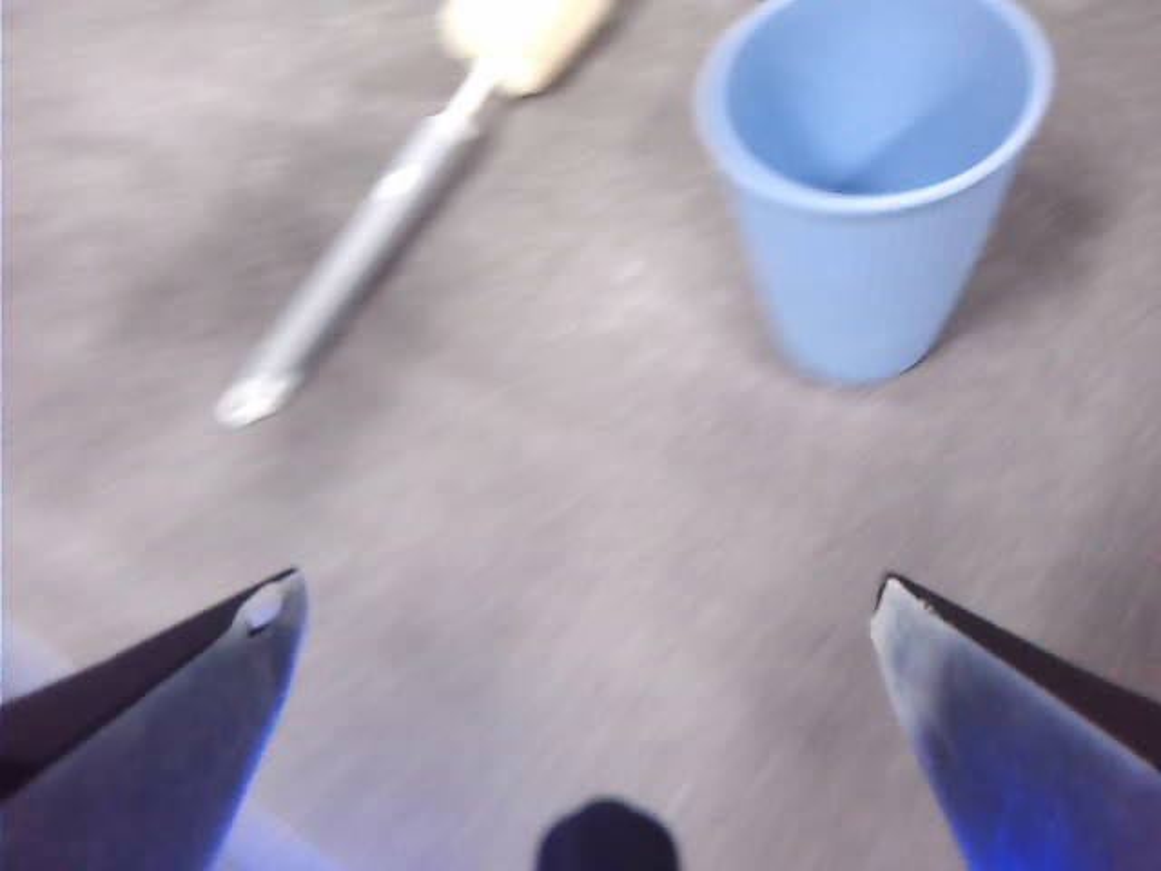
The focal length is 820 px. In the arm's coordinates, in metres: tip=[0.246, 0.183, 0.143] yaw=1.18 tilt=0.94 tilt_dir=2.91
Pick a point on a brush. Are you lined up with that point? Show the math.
Brush: pixel (372, 225)
Where the gripper would land if lowered straight down: (682, 752)
Gap right in the image ≈ -0.128 m
Gap up in the image ≈ 0.225 m
Image right, in the arm's axes = (cos(yaw), sin(yaw)) = (cos(1.18), sin(1.18)) = (0.381, 0.925)
Image up, in the arm's axes = (-sin(yaw), cos(yaw)) = (-0.925, 0.381)
Move = gap right × image right + gap up × image up = -0.128 × (0.381, 0.925) + 0.225 × (-0.925, 0.381) = (-0.257, -0.033) m
Goal = tip + move = (0.246, 0.183) + (-0.257, -0.033) = (-0.011, 0.150) m
Length of the move = √((-0.257)² + (-0.033)²) = 0.259 m
Lined up (within 0.02 m)? 0.259 ≥ 0.02, so no
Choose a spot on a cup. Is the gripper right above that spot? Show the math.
Cup: pixel (869, 173)
Where the gripper would land if lowered straight down: (682, 752)
Gap right in the image ≈ 0.075 m
Gap up in the image ≈ 0.162 m
Image right, in the arm's axes = (cos(yaw), sin(yaw)) = (cos(1.18), sin(1.18)) = (0.381, 0.925)
Image up, in the arm's axes = (-sin(yaw), cos(yaw)) = (-0.925, 0.381)
Move = gap right × image right + gap up × image up = 0.075 × (0.381, 0.925) + 0.162 × (-0.925, 0.381) = (-0.121, 0.131) m
Goal = tip + move = (0.246, 0.183) + (-0.121, 0.131) = (0.125, 0.314) m
Length of the move = √((-0.121)² + 0.131²) = 0.178 m
Lined up (within 0.02 m)? 0.178 ≥ 0.02, so no
